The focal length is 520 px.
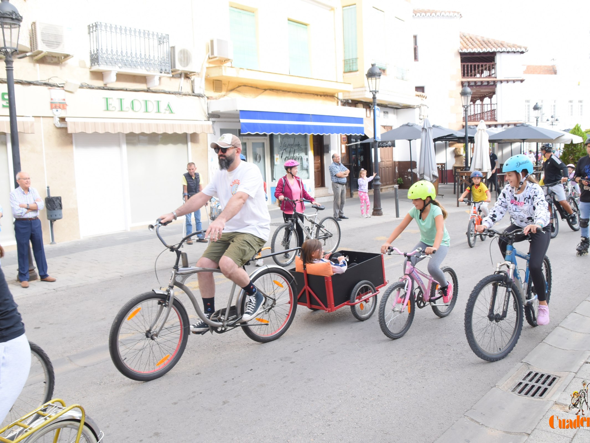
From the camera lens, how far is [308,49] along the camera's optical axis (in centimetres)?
1946

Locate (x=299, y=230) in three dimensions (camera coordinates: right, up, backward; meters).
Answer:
(0.07, -0.16, -9.08)

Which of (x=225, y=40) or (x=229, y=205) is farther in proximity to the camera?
(x=225, y=40)

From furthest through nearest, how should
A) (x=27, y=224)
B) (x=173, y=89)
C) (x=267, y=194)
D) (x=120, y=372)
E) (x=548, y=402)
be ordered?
(x=267, y=194) → (x=173, y=89) → (x=27, y=224) → (x=120, y=372) → (x=548, y=402)

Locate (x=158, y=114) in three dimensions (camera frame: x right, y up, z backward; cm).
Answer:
(-371, 292, -1414)

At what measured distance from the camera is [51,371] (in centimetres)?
337

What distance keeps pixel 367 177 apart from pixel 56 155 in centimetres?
1367

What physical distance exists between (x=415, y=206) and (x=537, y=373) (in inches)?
77.4

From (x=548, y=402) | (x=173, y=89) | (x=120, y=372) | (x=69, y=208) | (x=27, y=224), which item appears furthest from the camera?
(x=173, y=89)

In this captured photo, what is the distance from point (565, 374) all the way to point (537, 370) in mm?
214

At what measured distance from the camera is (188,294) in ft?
14.6

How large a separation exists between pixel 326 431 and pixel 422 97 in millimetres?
25375

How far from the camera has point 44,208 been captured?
1199 cm

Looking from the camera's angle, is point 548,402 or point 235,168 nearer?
point 548,402

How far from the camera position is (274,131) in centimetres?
1648

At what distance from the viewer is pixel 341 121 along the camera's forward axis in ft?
63.8

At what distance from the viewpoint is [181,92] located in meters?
14.7

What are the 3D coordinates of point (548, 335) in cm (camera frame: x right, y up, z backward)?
(247, -111, -509)

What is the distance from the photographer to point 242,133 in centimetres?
1622

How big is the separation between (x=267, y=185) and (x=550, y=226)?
1337cm

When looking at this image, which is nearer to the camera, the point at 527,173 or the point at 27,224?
the point at 527,173

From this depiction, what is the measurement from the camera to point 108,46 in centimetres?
1272

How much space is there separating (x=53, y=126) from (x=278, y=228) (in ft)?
21.7
